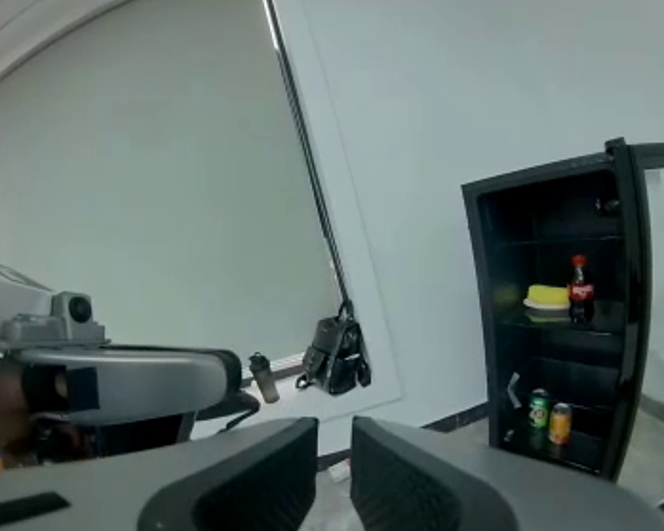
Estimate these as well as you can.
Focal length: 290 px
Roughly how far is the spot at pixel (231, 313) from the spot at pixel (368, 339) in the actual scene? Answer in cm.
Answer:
65.4 cm
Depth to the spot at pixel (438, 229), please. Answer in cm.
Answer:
107.4 cm
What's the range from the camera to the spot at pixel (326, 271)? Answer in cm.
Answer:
131.6 cm
